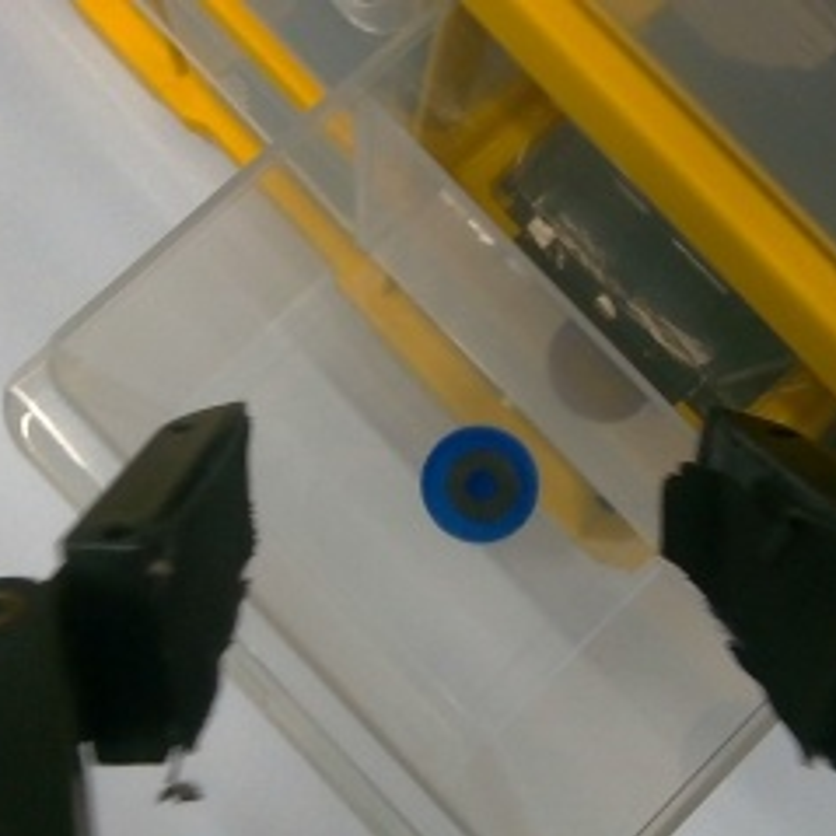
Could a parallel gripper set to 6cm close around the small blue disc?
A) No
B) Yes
B
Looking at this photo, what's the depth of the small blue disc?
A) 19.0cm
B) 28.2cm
A
